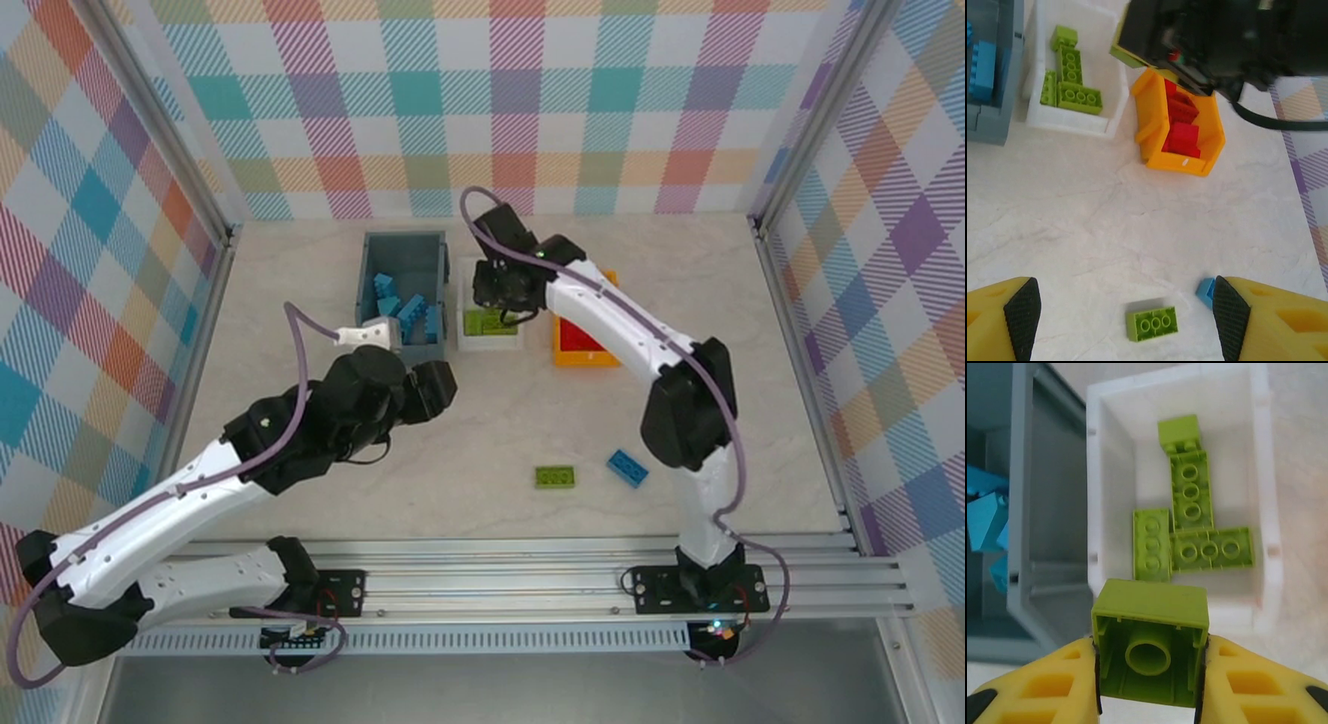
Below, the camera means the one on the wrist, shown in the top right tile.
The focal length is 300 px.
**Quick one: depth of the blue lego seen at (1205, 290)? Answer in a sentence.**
It's roughly 429 millimeters from the lens.

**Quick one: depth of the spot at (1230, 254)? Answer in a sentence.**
It's roughly 510 millimeters from the lens.

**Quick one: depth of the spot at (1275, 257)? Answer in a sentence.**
It's roughly 578 millimeters from the lens.

